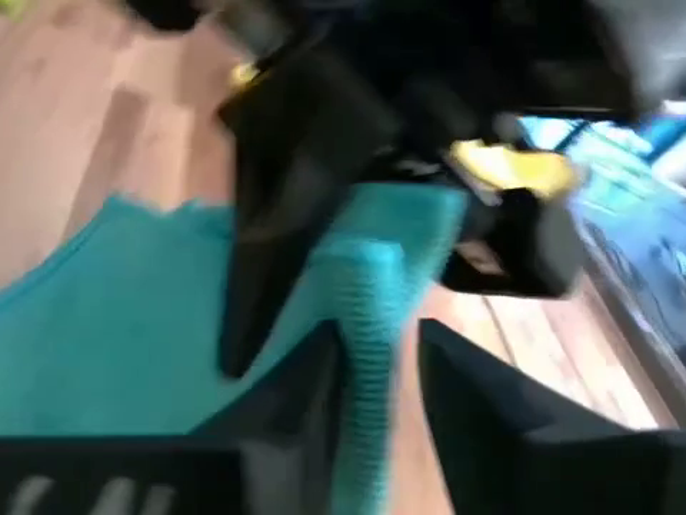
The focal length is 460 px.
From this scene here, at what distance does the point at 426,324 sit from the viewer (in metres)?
0.10

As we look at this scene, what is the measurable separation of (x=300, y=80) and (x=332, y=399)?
0.09 m

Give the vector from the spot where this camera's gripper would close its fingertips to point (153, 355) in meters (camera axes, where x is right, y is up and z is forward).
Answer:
(-0.075, -0.015, 0.051)

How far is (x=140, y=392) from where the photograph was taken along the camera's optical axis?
15.0 centimetres

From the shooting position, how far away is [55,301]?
0.542 ft

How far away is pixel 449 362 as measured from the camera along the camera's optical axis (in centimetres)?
8.4

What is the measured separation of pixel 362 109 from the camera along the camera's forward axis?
0.421ft

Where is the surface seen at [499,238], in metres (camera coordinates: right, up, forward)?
(0.056, 0.007, 0.166)

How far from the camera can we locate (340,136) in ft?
0.43

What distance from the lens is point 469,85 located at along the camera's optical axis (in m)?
0.14

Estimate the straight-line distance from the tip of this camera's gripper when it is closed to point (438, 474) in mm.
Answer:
132

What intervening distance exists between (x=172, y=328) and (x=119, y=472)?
0.14m

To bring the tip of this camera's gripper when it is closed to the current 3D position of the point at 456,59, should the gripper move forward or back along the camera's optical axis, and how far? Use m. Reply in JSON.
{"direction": "forward", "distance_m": 0.031}

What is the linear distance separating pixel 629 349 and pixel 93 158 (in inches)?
16.01

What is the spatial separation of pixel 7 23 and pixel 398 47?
241mm

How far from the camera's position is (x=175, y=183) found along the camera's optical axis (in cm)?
24.0

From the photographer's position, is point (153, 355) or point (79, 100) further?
point (79, 100)

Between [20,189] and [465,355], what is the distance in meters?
0.20

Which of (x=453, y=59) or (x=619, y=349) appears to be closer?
(x=453, y=59)

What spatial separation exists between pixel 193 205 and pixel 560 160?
400mm

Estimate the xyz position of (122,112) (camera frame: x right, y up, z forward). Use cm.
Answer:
(-12.2, 8.0, 25.4)

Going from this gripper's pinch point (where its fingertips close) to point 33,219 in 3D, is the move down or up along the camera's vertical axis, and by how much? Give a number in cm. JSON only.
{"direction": "up", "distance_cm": 3.4}

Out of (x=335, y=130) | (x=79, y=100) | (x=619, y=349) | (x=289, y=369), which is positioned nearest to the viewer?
(x=289, y=369)

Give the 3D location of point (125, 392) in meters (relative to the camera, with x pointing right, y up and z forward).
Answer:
(-0.071, -0.044, 0.149)

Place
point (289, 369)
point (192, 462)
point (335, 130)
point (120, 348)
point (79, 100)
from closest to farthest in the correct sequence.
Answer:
point (192, 462) → point (289, 369) → point (335, 130) → point (120, 348) → point (79, 100)

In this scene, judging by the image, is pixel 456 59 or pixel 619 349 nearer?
pixel 456 59

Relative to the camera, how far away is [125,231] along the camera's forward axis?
196 millimetres
